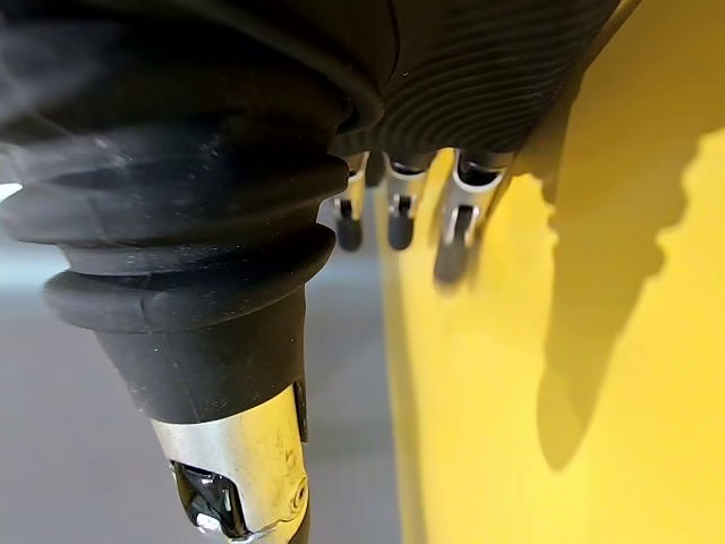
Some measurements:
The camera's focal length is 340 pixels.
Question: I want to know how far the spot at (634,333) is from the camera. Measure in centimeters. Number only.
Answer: 10.3

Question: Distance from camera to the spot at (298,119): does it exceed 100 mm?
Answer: no

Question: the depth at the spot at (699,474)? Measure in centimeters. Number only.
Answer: 8.4

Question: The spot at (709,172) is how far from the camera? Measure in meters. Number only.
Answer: 0.080

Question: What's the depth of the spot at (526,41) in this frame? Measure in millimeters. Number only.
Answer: 70

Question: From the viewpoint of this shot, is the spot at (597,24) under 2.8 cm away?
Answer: no

